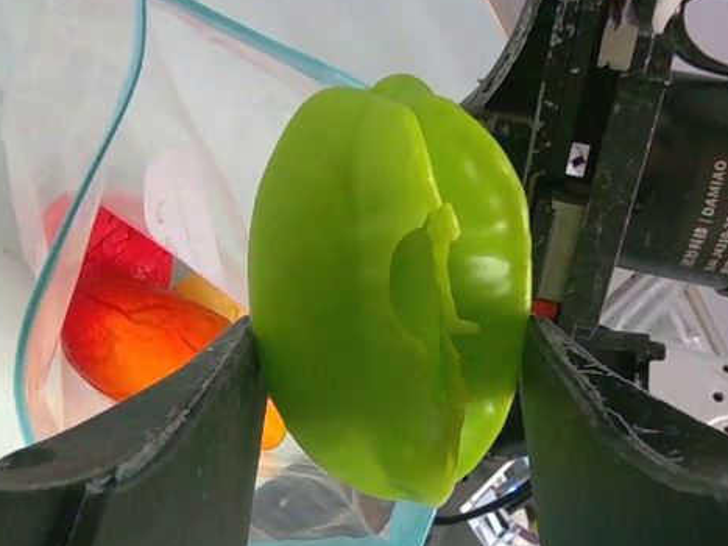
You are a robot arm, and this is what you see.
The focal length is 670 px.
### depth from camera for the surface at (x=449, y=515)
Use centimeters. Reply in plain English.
The camera is 45.8 cm from the surface at (x=449, y=515).

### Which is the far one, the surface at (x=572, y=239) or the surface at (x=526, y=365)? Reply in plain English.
The farther one is the surface at (x=572, y=239).

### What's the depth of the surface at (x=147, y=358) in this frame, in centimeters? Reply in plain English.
Around 31.3 cm.

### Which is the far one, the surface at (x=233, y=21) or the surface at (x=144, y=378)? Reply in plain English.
I think the surface at (x=233, y=21).

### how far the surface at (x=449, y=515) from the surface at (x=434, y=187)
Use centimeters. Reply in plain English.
About 38.9 cm.

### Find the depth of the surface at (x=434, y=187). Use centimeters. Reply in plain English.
About 11.6 cm.

